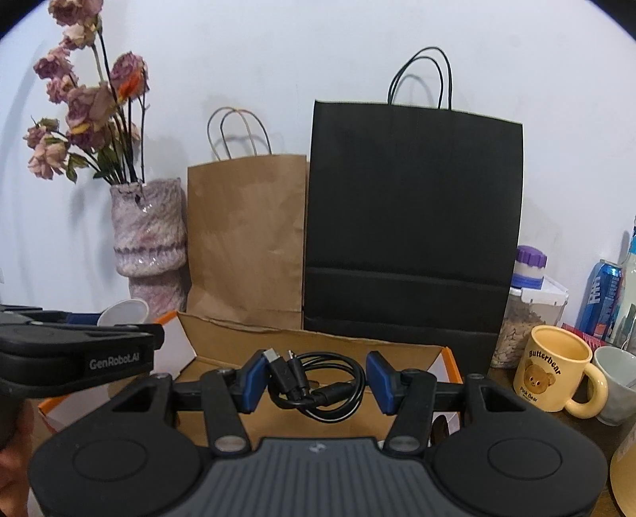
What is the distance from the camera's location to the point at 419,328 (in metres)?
0.355

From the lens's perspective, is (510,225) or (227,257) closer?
(510,225)

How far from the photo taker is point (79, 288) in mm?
636

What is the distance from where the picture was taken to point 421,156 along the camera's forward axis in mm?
295

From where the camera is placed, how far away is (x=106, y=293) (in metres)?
0.610

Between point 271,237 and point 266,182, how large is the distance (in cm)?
7.8

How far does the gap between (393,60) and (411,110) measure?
0.160m

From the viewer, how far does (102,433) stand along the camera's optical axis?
48 mm

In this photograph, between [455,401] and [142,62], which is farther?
[142,62]

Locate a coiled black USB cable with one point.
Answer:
[318, 383]

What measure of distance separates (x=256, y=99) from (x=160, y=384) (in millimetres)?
473

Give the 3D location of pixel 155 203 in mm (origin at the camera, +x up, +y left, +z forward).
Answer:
(129, 250, 388)

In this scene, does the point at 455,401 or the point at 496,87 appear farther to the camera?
the point at 496,87

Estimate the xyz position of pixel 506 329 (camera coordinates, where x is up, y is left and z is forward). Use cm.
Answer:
(-5.8, -25.7, 34.3)

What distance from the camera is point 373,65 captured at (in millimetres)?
354

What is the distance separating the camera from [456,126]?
0.898 feet

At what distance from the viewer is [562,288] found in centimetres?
32.1

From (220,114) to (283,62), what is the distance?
0.138 m

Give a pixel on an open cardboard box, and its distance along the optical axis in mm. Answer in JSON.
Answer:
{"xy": [305, 428], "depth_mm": 276}
